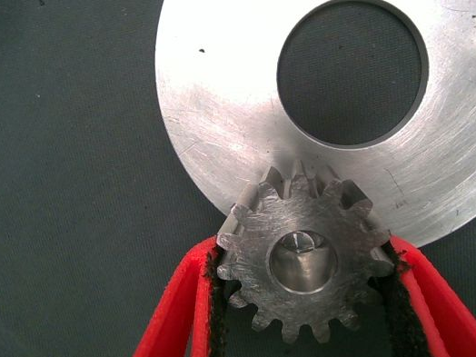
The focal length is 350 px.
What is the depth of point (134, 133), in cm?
13.2
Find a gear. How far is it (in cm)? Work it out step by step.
Pixel: (301, 260)
Edge pixels: (244, 191), (353, 309)
Size in the image = √((353 - 244)² + (309 - 191)²) = 161 px
True size ≈ 3.8 cm
Distance = focal length · true size / size in the image = 350 · 3.8 / 161 = 8.3 cm
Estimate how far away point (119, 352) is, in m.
0.155
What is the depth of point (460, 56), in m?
0.111
